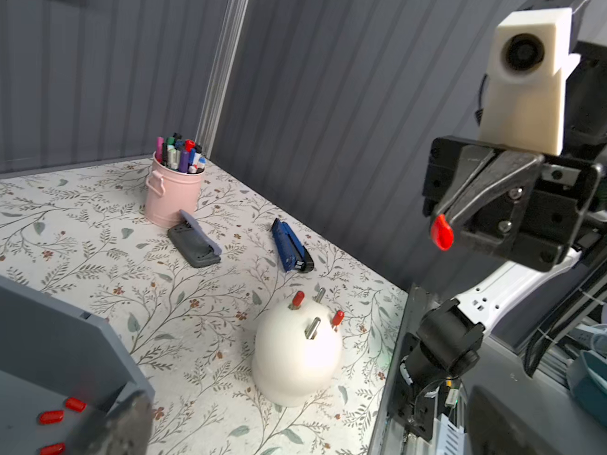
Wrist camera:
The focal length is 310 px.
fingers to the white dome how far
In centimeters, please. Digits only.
29.5
